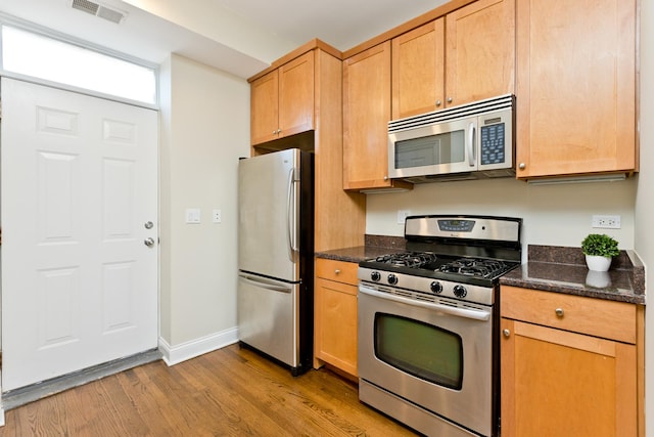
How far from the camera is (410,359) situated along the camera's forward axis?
175cm

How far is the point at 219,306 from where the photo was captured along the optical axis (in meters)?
2.76

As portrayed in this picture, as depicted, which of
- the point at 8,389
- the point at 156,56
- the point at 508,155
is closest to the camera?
the point at 508,155

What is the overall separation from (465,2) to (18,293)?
3383mm

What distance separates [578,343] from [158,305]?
2.86m

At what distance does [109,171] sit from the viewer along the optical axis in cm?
240

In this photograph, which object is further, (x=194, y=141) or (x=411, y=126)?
(x=194, y=141)

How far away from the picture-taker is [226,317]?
282cm

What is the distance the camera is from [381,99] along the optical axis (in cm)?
230

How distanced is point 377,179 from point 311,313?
3.73 ft

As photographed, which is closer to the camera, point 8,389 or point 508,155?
point 508,155

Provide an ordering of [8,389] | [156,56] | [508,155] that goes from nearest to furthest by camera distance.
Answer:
1. [508,155]
2. [8,389]
3. [156,56]

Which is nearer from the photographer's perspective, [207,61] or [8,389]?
[8,389]

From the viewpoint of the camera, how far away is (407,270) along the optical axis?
1.72 meters

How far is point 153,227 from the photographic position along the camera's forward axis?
104 inches

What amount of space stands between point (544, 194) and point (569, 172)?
13.7 inches

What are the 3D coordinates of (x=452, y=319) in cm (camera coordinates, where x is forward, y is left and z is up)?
(155, -63, -51)

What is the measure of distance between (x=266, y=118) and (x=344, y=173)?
927mm

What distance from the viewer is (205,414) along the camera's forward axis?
1851mm

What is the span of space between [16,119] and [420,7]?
2.92 m

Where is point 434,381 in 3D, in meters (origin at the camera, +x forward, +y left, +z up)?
(1.63, -0.57, -0.85)

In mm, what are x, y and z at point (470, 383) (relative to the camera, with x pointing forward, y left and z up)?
(1494, -691, -791)

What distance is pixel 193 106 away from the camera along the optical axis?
259 centimetres
